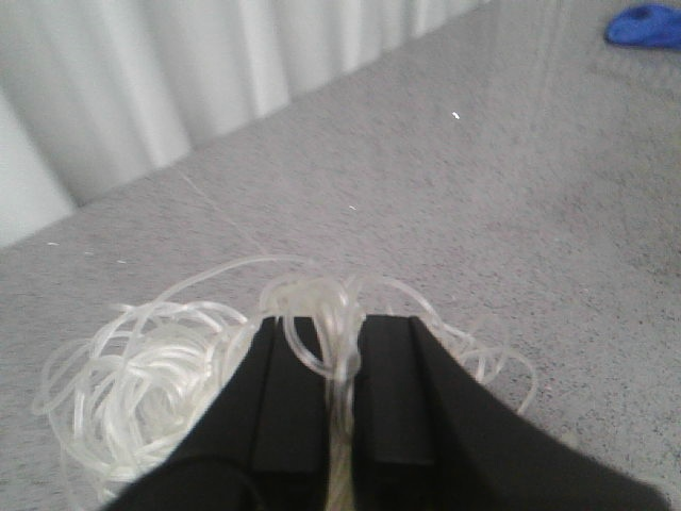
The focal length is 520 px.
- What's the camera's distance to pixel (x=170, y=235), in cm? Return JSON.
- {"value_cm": 47.7}
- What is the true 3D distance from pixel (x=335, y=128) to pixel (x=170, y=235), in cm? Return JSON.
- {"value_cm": 21.5}
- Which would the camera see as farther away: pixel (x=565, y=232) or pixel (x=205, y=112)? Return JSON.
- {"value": "pixel (x=205, y=112)"}
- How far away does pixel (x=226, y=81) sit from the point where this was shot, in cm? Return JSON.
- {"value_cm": 56.6}
